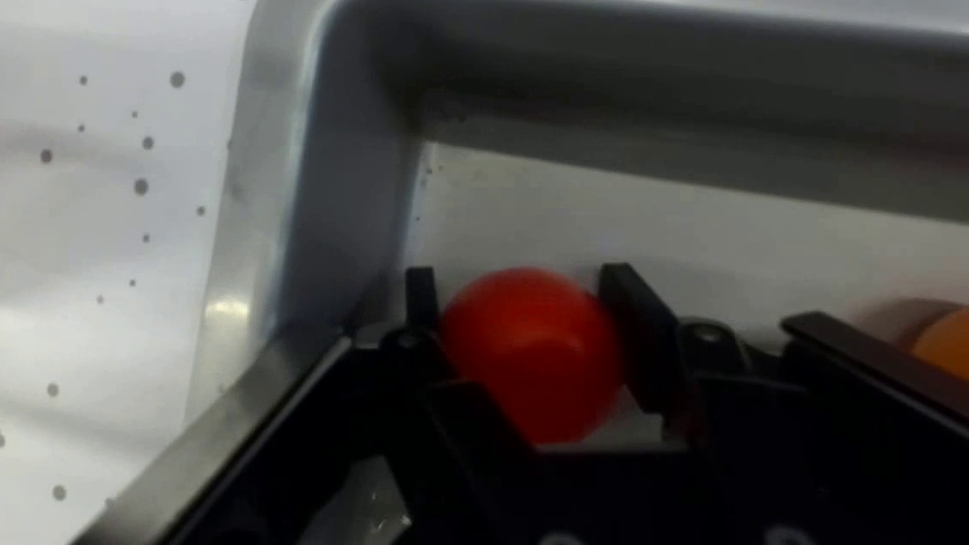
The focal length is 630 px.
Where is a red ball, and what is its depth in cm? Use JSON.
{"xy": [527, 328], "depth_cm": 14.5}
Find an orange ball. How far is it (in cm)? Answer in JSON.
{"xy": [940, 348], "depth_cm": 13.1}
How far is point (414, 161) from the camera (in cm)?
17.7
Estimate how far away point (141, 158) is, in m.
0.123
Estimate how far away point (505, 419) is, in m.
0.095
